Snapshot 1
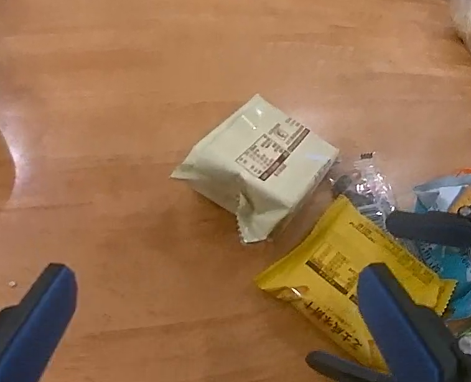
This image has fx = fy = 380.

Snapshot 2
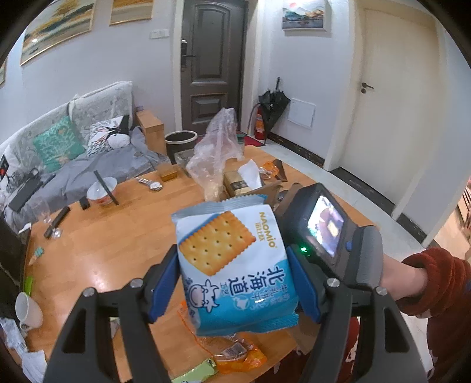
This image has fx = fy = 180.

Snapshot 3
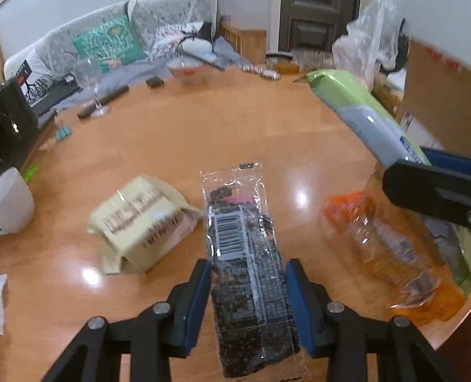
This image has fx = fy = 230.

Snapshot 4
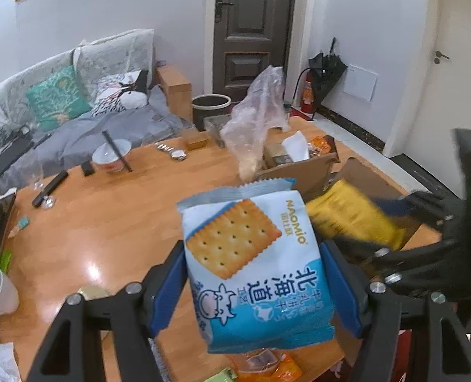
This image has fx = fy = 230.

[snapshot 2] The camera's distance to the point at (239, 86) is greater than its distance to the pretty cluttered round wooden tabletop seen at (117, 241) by 170 centimeters.
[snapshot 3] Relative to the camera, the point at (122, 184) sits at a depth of 26 centimeters.
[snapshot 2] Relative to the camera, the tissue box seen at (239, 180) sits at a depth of 50 centimeters.
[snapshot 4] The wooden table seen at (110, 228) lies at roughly 41 centimeters from the camera.
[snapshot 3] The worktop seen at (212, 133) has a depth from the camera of 33 centimeters.
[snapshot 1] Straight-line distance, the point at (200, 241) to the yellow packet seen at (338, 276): 8 centimeters.
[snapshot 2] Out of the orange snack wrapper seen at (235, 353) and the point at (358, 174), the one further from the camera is the point at (358, 174).
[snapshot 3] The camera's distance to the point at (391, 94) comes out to 33 centimeters.
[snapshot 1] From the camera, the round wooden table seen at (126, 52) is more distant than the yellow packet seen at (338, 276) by 10 centimeters.
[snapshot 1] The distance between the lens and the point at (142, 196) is 23 centimeters.
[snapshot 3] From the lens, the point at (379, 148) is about 8 centimeters away.
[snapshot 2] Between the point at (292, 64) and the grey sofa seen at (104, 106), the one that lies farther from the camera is the point at (292, 64).
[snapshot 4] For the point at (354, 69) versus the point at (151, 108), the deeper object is the point at (354, 69).
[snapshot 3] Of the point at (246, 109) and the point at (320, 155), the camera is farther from the point at (246, 109).
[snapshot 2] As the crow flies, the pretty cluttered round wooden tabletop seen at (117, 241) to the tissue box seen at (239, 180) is 37 centimeters.
